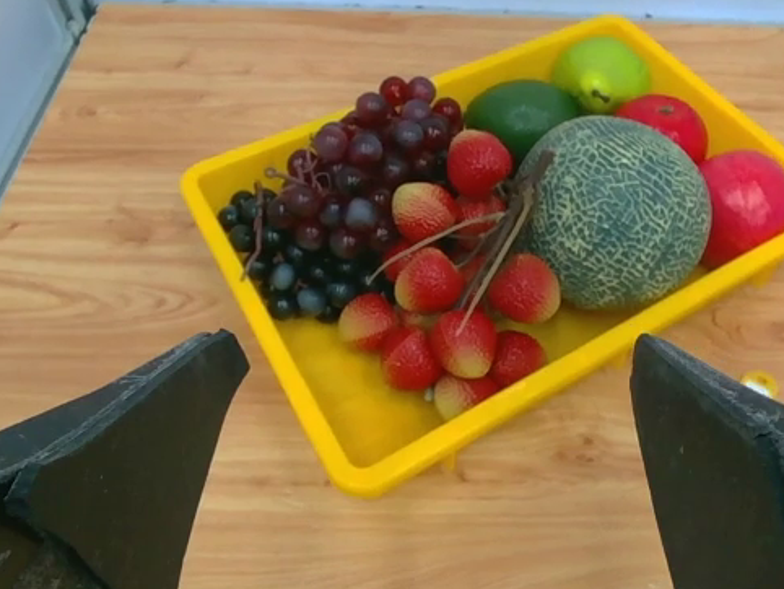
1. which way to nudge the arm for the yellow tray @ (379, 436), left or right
left
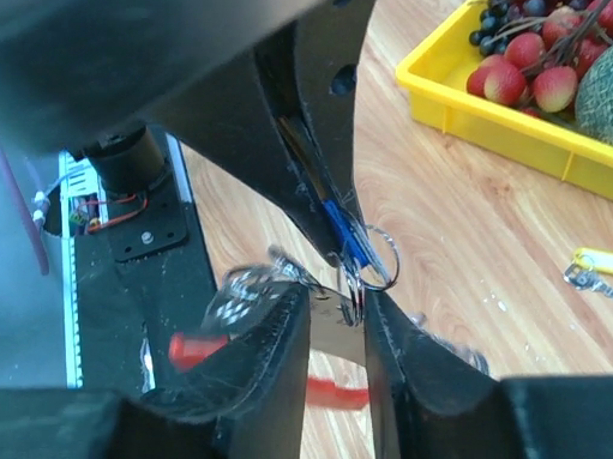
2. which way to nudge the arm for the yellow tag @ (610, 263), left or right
right
